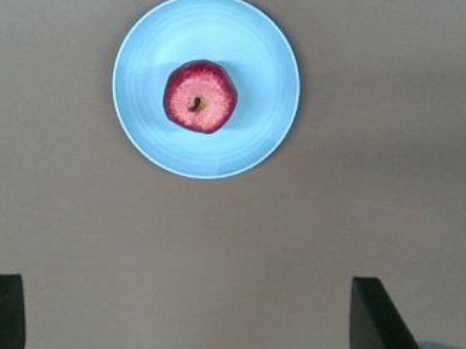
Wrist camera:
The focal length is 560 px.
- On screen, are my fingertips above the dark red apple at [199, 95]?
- no
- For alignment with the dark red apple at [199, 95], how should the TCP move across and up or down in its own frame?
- left: 1.2 centimetres, up: 3.5 centimetres
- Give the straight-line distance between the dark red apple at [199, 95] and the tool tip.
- roughly 37.2 centimetres
